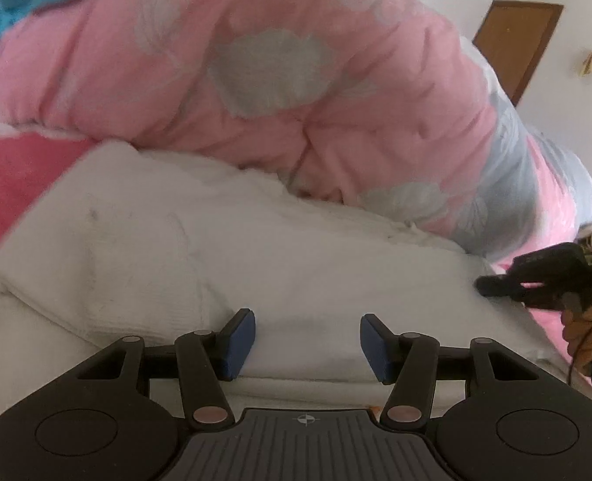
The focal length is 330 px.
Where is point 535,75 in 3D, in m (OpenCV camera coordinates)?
(1.535, -1.083, 1.487)

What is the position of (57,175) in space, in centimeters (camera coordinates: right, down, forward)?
(-18.1, -5.0, 19.6)

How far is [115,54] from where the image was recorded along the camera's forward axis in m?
0.198

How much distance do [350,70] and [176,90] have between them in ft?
0.479

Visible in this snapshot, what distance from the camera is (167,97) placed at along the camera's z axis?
0.779 feet

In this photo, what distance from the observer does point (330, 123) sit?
30.0 centimetres

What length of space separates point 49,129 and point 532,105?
2.266 meters

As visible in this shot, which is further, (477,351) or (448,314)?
(448,314)

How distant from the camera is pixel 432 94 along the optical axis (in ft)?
0.849

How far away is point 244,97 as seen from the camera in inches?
10.43

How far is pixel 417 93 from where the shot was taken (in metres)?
0.258

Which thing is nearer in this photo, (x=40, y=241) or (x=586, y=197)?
(x=40, y=241)

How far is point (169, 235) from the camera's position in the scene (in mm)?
172

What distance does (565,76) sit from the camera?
1.264m

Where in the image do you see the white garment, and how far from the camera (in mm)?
(288,256), 216 mm

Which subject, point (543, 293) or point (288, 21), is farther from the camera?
point (543, 293)

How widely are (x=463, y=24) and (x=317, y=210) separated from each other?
2.803 metres

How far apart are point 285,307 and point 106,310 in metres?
0.091
